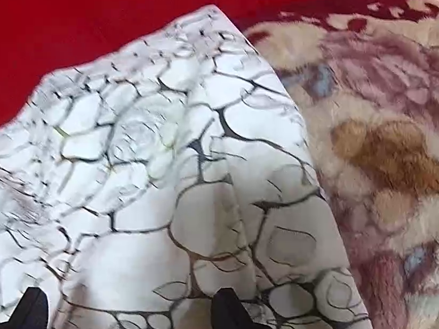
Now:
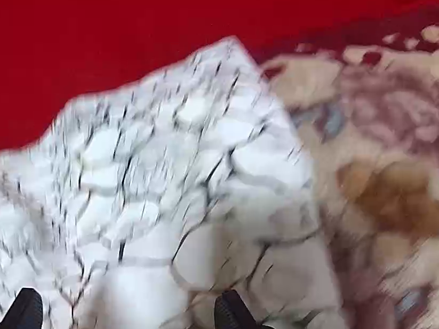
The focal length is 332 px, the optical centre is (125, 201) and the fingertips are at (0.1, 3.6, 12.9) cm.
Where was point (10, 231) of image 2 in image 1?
out of view
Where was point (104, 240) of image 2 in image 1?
[91, 210]
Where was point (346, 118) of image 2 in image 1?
[336, 80]
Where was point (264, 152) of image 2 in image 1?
[259, 111]
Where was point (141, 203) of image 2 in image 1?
[129, 169]
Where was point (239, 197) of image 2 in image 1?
[234, 156]
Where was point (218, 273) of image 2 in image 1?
[219, 238]
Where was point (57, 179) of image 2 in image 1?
[37, 153]
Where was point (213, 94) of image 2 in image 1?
[198, 57]
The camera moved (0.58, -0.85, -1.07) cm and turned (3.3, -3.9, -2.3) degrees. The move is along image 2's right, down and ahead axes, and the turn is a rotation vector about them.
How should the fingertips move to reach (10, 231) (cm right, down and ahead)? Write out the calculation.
Match in image 1: out of view, so can't triangulate
Depth ≈ 27.5 cm
Right of the camera ≈ -10.0 cm
Down from the camera ≈ 2.5 cm
Offset = (right, down, depth) - fingertips = (-10.0, 2.5, 27.5) - (0.1, 3.6, 12.9) = (-10.1, -1.1, 14.6) cm
Is that point where the fingertips would close? no
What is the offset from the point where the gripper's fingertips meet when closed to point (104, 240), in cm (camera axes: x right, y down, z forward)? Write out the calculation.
Match in image 1: (91, 210)
Lens distortion: small
With the camera's turn undone = (91, 210) rotated by (-3.3, 3.9, 2.3) degrees = (113, 228)
Shift in y = 228 - 240 = -12 px
Pixels from centre = 228 - 201 = 27 px
Depth = (focal length * move down - pixels from centre * move ahead) / shift = (332 * (-0.85) - 27 * (-1.07)) / (-12) = (-282.2 - (-28.89)) / (-12) = -253.31 / (-12) = 21.1 cm
Right of the camera = (x - centre x) * depth / focal length = (104 - 125) * 21.1 / 332 = -1.3 cm
Down from the camera = (y - centre y) * depth / focal length = (240 - 201) * 21.1 / 332 = 2.5 cm
Offset = (right, down, depth) - fingertips = (-1.3, 2.5, 21.1) - (0.1, 3.6, 12.9) = (-1.4, -1.1, 8.2) cm
Is that point where the fingertips would close? no
